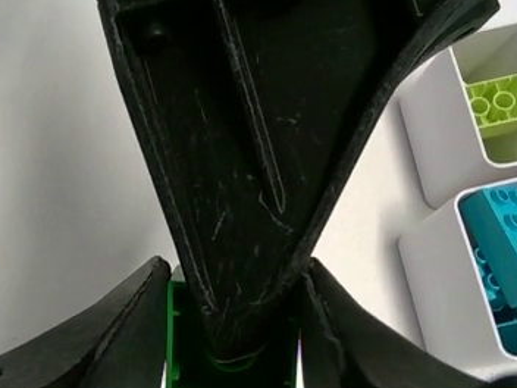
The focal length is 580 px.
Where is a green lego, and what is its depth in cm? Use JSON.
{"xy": [501, 102], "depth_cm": 37.0}
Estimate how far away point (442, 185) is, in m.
0.38
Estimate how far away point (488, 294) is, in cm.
30.9
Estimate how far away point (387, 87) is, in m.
0.12
